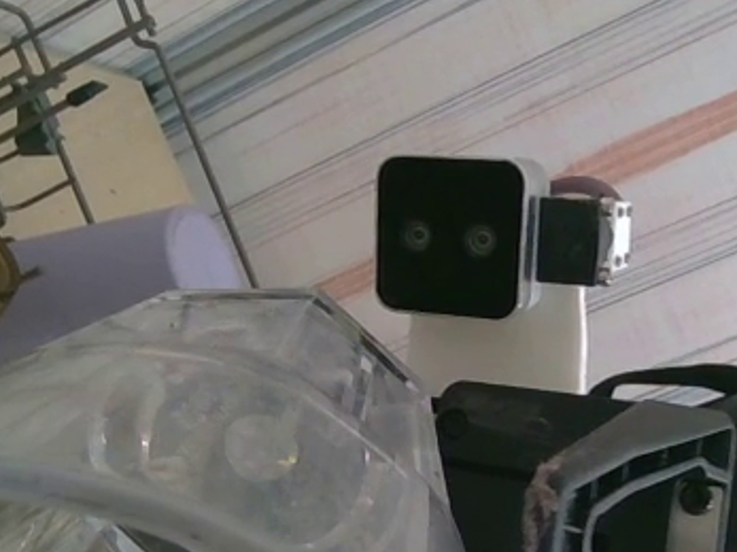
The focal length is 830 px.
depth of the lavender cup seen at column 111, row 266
About 392 mm

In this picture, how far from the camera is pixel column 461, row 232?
About 213 mm

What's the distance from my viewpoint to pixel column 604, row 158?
About 771 mm

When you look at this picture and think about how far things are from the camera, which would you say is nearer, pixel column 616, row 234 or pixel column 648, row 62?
Pixel column 616, row 234

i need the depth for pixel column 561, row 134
About 781 mm

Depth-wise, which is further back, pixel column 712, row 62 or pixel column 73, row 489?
Pixel column 712, row 62

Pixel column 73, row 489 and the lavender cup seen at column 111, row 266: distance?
About 339 mm

